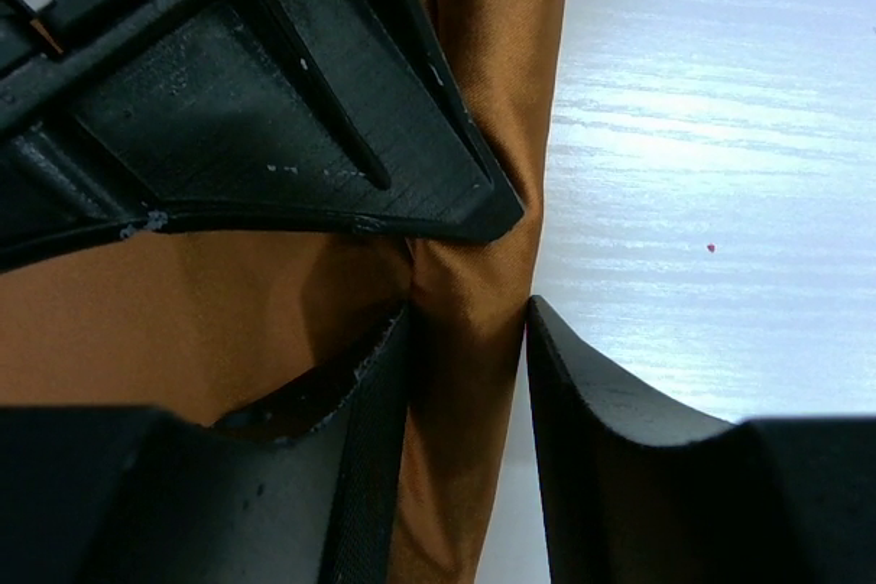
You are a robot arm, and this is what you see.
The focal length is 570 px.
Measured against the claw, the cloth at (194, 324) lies left.
